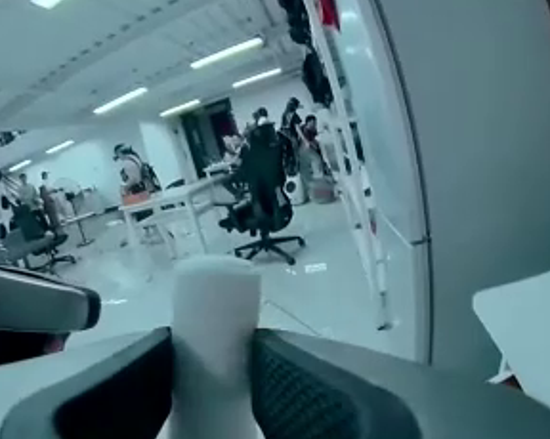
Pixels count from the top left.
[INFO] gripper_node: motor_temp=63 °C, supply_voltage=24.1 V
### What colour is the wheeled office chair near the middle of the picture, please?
Black

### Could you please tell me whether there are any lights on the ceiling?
Yes, there are long lights on the ceiling.

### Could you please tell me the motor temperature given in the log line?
63 °C

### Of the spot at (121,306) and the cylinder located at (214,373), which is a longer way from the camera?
spot at (121,306)

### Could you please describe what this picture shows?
A tilted wrist-camera view shows a gripper holding a pale cylindrical object in a bright indoor workspace with people, tables and chairs in the background.

